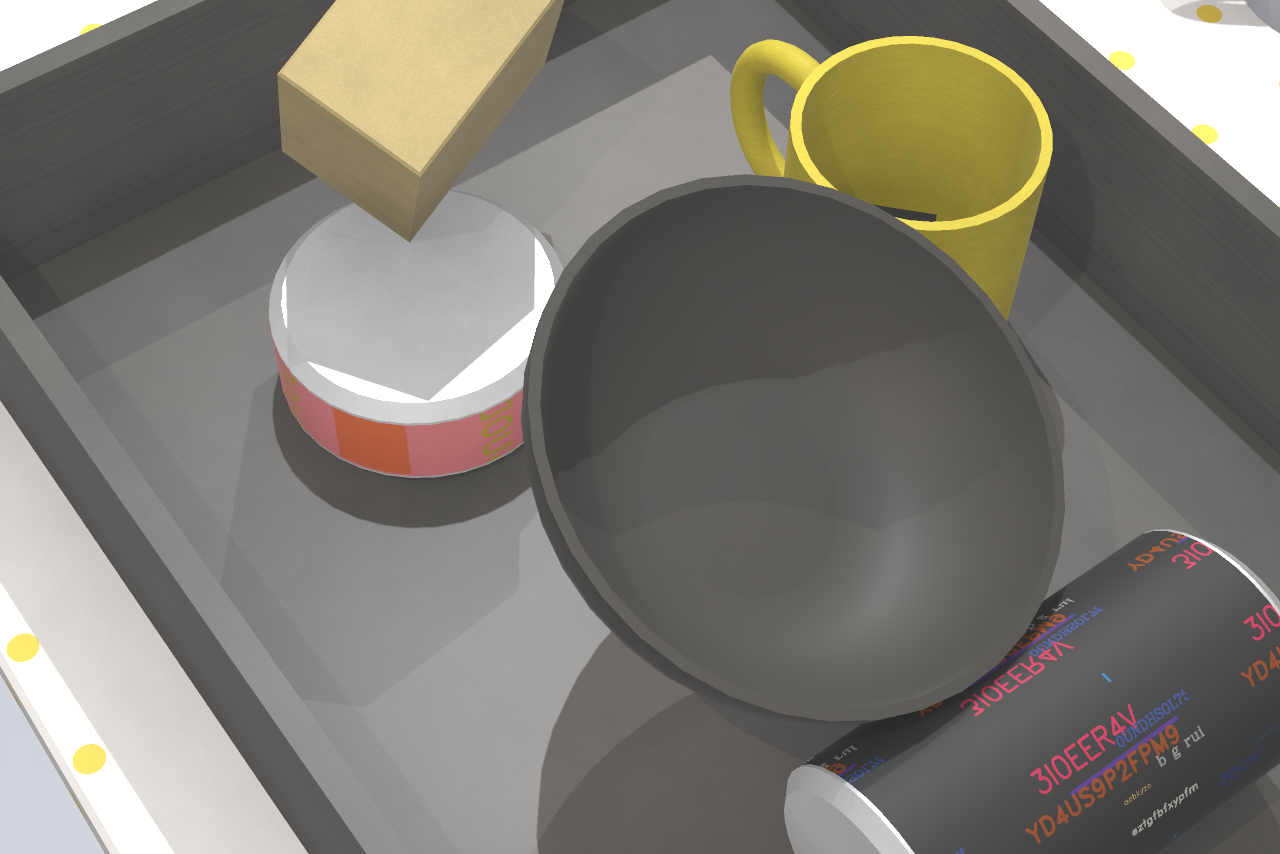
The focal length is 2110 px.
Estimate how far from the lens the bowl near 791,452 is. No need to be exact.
The bowl near 791,452 sits about 549 millimetres away.
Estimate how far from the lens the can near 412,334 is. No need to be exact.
The can near 412,334 sits about 588 millimetres away.
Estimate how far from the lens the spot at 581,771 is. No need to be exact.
The spot at 581,771 sits about 552 millimetres away.
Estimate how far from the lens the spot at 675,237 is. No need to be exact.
The spot at 675,237 sits about 531 millimetres away.
